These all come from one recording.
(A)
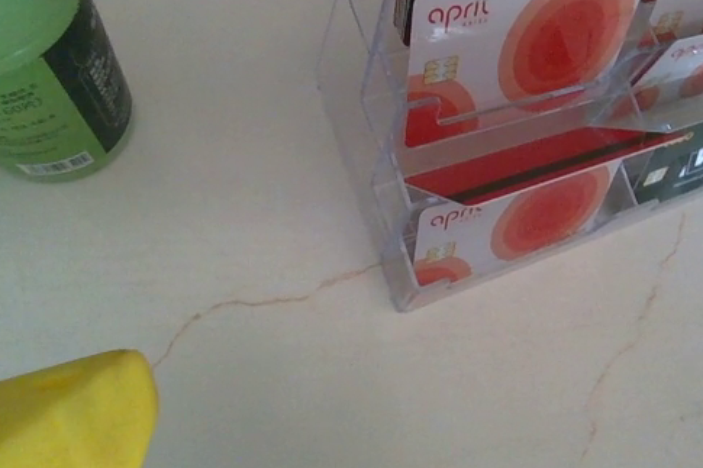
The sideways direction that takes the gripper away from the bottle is right.
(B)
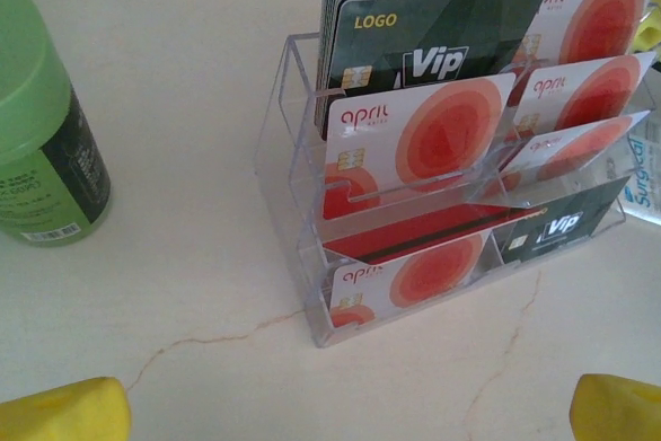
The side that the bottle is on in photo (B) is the left.
